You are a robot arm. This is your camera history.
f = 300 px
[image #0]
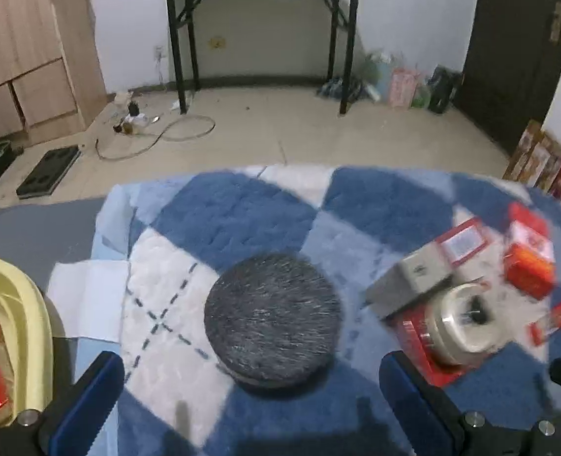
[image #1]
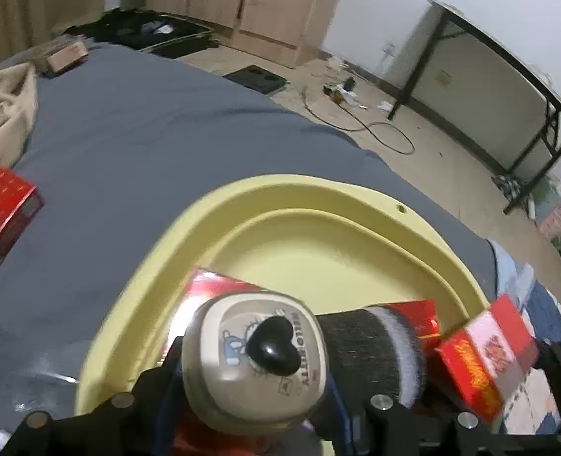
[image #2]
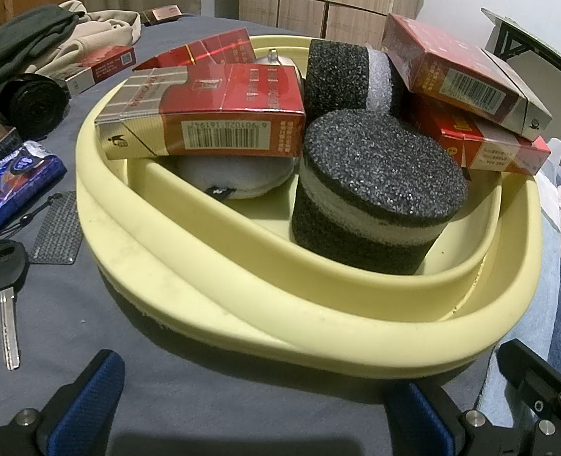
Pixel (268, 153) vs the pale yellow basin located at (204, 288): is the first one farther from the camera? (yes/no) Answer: Yes.
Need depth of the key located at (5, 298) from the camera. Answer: 0.097 metres.
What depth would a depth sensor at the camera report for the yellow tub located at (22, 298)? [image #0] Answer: 0.150 metres.
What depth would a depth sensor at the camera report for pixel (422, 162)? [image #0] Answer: 1.260 metres.
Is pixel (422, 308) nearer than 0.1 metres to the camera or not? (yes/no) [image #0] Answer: No.
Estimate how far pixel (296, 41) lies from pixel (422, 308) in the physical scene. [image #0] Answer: 1.837 metres.
